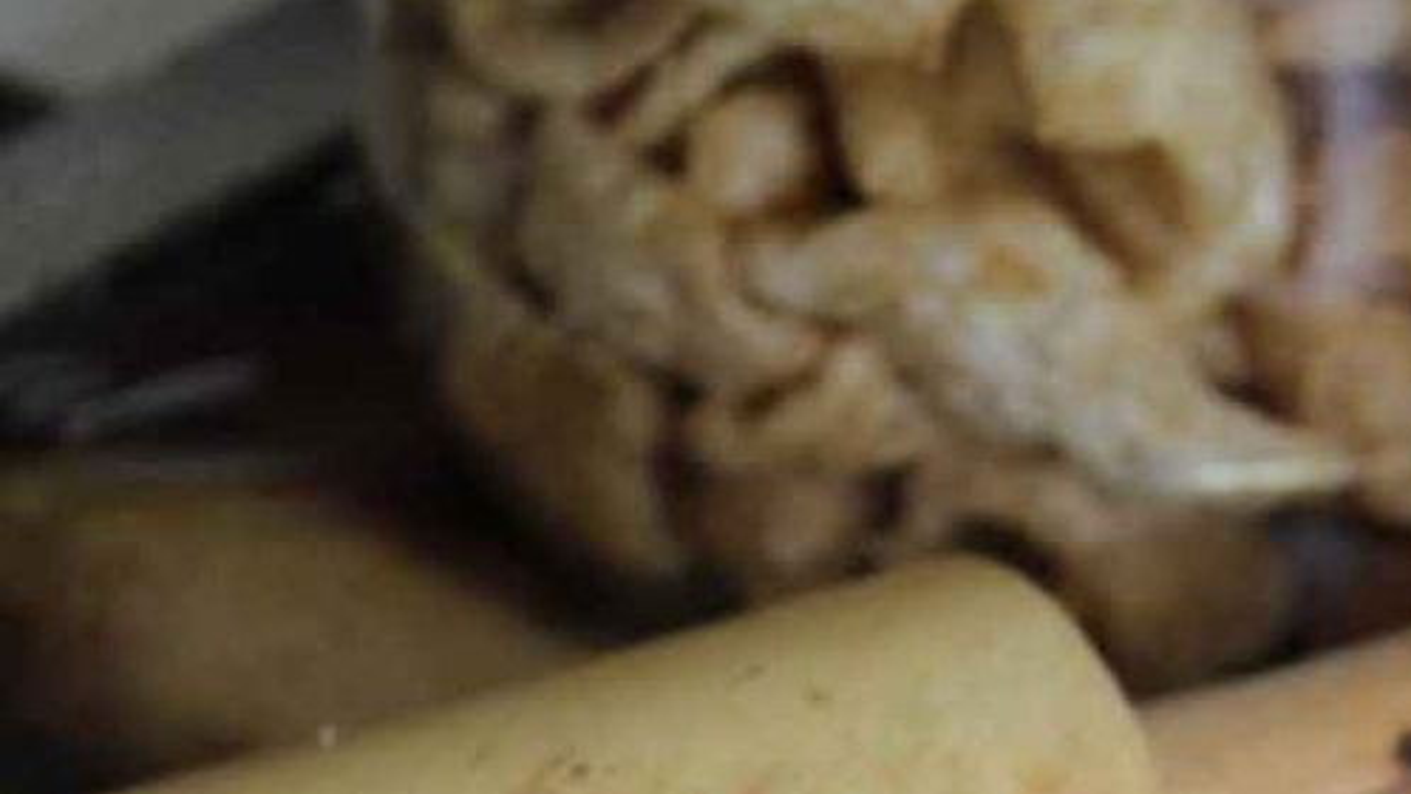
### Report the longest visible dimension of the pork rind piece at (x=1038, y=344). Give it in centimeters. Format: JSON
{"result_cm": 5.9}

